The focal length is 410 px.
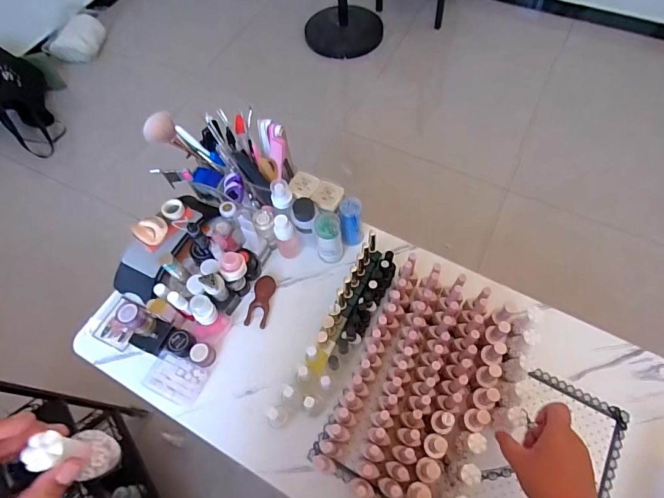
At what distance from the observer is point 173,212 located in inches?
27.36

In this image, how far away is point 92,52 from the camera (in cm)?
206.5

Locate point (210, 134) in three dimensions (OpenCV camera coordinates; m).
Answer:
(-0.210, -0.199, 0.708)

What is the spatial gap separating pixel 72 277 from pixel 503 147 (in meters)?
2.177

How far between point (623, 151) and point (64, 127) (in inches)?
99.63

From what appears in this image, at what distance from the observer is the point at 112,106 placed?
218.3 cm

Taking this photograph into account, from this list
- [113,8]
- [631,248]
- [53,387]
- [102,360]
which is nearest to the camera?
[102,360]

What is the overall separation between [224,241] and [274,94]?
6.908ft

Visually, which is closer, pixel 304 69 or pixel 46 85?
pixel 46 85

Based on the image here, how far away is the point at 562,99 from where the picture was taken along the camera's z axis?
191.0cm

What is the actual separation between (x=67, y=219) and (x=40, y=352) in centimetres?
81.7

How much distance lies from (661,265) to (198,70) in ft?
8.345

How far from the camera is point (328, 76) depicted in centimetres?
242.1

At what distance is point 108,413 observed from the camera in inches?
46.10

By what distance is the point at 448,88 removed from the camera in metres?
2.271

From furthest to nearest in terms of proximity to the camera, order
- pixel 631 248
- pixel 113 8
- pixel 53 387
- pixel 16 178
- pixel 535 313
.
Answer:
pixel 113 8, pixel 16 178, pixel 631 248, pixel 53 387, pixel 535 313

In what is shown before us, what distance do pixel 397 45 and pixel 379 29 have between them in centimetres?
19.0

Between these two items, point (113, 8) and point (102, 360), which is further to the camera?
point (113, 8)

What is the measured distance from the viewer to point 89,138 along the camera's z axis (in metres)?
2.077

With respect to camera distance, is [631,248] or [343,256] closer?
[343,256]

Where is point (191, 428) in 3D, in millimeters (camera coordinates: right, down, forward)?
(-212, 271, 620)

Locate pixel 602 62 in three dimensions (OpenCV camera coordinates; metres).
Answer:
(1.315, -0.909, 1.929)

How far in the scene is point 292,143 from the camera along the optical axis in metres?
2.583
